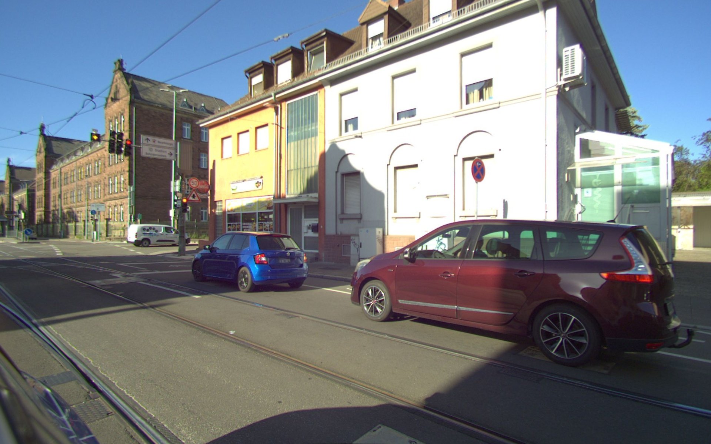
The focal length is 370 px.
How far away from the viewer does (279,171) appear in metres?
17.4

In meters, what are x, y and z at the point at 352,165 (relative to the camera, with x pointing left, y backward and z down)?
(-0.09, -14.56, -2.13)

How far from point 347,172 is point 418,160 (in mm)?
3457

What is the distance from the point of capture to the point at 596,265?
388 cm

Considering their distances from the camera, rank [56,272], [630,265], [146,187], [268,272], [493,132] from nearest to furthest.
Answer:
[630,265], [268,272], [493,132], [56,272], [146,187]

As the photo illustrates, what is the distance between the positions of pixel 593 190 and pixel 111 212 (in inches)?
2190

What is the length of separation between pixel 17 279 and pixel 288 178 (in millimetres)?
10123

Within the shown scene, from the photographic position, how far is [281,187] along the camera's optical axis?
17.3m

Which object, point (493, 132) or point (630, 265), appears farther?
point (493, 132)

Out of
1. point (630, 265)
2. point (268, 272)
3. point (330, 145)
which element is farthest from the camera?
point (330, 145)

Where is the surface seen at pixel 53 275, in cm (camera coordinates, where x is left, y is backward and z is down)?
(899, -1118, 161)

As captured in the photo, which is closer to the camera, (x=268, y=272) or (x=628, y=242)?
(x=628, y=242)

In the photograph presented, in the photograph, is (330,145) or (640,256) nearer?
(640,256)

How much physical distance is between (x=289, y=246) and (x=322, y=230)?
6.72m

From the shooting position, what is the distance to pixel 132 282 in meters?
9.55

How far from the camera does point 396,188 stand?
13.4m

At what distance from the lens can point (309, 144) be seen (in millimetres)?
16126

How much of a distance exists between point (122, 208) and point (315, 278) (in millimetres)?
45881

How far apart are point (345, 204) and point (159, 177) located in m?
42.5

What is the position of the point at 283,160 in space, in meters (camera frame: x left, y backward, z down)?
(3.08, -17.23, -2.76)

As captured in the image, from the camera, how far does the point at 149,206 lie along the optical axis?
157 ft

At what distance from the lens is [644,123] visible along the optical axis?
28.4 metres

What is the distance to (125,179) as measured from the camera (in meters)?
46.6
